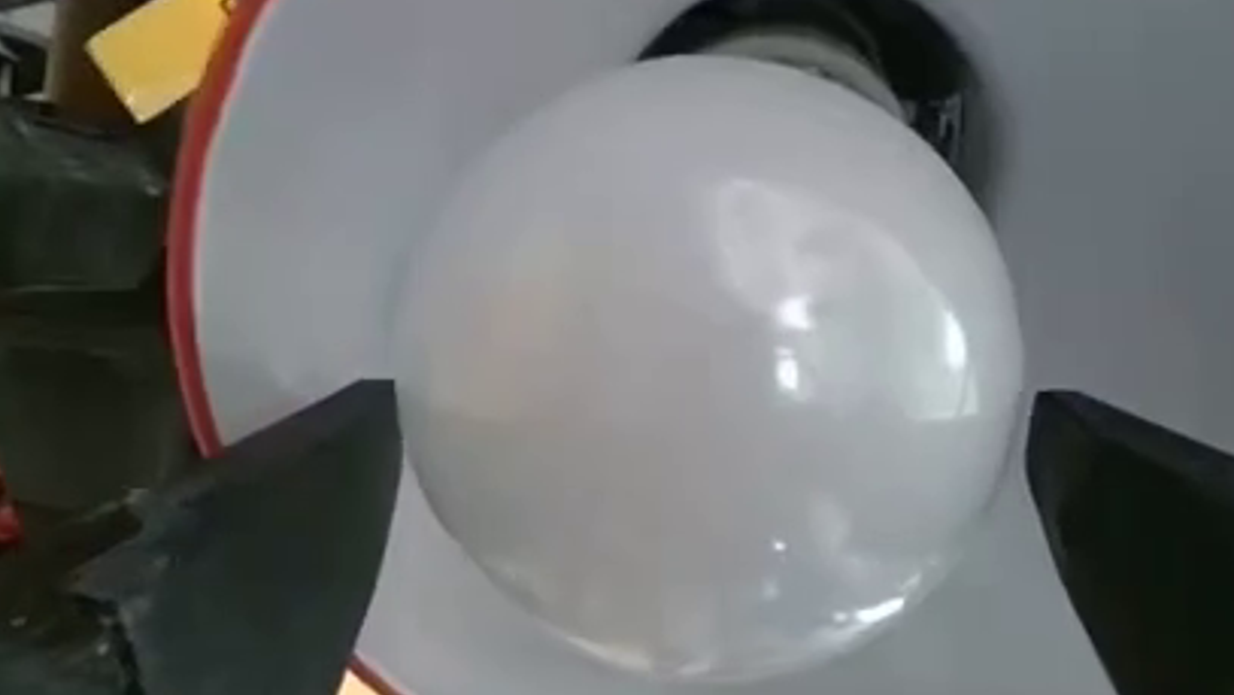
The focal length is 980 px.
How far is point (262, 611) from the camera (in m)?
0.07
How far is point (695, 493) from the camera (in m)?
0.10
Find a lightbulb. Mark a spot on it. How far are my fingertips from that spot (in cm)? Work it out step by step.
Where the fingertips would meet: at (718, 430), depth ≈ 10.9 cm
Lightbulb: at (710, 347), depth ≈ 9.1 cm
Forward = object depth − fingertip depth = 9.1 − 10.9 = -1.8 cm
Right of the fingertips ≈ -0.2 cm
Down from the fingertips ≈ -1.1 cm
Distance = √(forward² + right² + down²) = √((-1.8)² + (-0.2)² + (-1.1)²) = 2.1 cm
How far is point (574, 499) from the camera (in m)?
0.10
